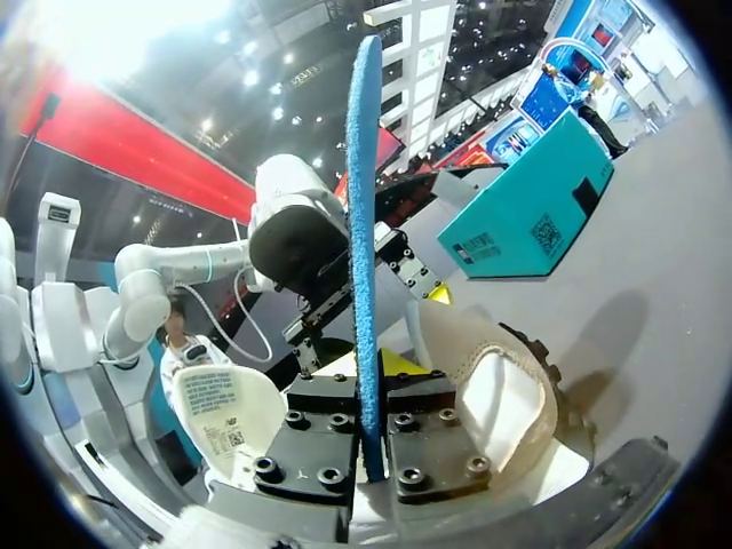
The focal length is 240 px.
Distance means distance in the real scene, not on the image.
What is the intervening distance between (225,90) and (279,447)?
574.2 centimetres

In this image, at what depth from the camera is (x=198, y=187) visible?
430.7 cm

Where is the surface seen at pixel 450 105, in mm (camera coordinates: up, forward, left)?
(4927, 6133, -2461)

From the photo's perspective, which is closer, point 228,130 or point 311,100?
point 228,130

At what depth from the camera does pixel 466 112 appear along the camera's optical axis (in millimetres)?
6255

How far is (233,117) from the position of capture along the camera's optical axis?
3.929m

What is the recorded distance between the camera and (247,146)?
4.666m

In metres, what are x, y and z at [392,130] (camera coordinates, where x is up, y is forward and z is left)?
(3.974, 6.494, -0.648)

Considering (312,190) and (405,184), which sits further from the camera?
(405,184)

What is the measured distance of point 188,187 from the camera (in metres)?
4.087

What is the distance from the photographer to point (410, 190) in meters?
2.632

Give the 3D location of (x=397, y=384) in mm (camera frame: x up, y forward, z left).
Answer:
(-43, 79, -9)

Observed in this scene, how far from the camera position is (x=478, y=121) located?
6.414 metres

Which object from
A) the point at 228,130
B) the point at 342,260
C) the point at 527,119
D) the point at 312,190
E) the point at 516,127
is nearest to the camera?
the point at 342,260

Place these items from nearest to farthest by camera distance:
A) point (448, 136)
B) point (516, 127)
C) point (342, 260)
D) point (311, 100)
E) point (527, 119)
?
point (342, 260) < point (311, 100) < point (527, 119) < point (516, 127) < point (448, 136)

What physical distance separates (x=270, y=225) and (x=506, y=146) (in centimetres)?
783.5

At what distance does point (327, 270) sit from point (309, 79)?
588.3 cm

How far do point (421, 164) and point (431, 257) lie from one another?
5280 mm

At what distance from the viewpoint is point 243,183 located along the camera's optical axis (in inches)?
208.03

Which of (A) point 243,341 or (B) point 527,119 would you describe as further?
(B) point 527,119

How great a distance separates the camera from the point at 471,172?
8.393 ft

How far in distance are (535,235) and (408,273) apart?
20.6cm

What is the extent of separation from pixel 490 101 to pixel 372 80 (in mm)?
8876
